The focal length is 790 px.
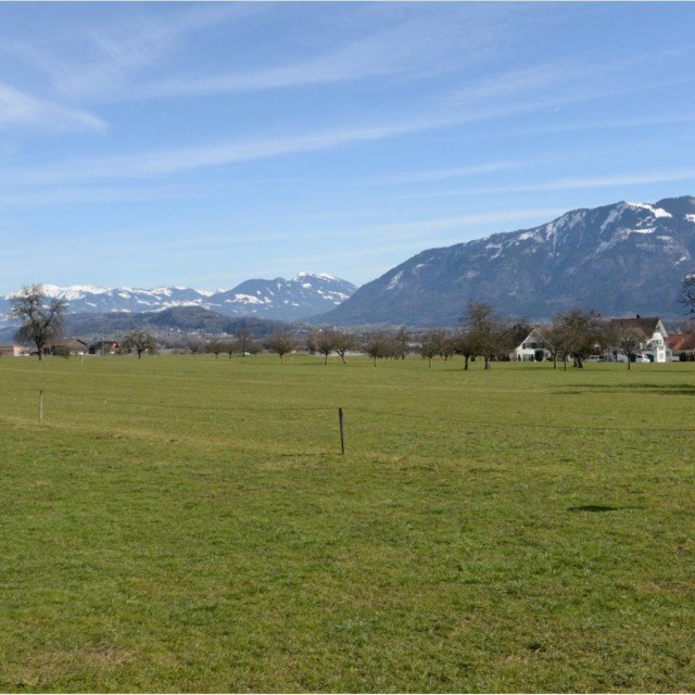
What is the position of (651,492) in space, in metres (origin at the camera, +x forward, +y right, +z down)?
(19.42, 7.42, 3.54)

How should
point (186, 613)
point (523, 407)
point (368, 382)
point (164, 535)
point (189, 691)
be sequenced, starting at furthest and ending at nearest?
point (368, 382)
point (523, 407)
point (164, 535)
point (186, 613)
point (189, 691)

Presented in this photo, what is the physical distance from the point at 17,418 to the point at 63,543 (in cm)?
2652

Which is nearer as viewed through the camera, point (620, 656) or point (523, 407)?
point (620, 656)

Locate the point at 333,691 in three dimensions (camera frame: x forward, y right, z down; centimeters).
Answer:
(868, -15, 375)

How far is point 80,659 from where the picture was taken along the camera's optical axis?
9.58 meters

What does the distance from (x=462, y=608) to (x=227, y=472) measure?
13.1m

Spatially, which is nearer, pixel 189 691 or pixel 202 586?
pixel 189 691

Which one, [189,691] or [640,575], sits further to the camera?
[640,575]

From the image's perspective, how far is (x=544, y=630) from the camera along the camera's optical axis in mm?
10312

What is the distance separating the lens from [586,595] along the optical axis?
11.7 m

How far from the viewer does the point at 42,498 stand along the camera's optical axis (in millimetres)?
19359

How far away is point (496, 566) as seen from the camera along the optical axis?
13.2 m

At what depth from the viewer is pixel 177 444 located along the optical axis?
2936 cm

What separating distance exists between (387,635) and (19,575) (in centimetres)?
652

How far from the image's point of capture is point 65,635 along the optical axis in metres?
10.3

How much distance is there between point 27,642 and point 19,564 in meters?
3.91

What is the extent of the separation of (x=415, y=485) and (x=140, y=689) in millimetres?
12791

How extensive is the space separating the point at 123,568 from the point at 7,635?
123 inches

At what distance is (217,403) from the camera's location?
51.4 meters

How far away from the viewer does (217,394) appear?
60.1 m

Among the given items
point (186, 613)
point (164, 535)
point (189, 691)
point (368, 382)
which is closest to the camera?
point (189, 691)

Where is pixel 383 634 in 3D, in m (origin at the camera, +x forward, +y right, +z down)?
(10.23, 0.47, 3.70)
